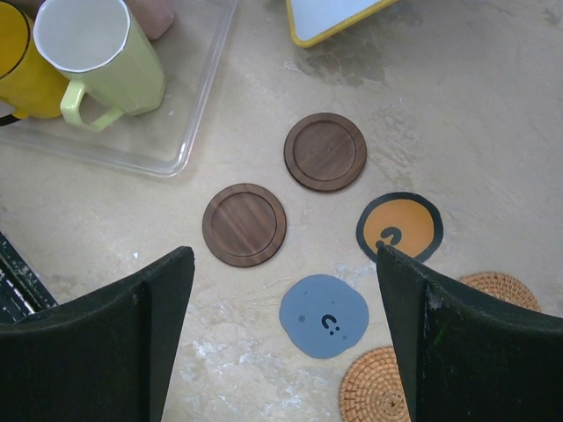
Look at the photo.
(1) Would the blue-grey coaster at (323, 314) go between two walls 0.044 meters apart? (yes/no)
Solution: no
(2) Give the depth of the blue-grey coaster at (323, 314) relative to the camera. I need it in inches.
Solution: about 14.0 inches
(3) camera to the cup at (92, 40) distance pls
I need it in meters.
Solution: about 0.330 meters
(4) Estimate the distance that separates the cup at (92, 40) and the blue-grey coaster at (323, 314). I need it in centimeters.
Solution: about 35.4 centimeters
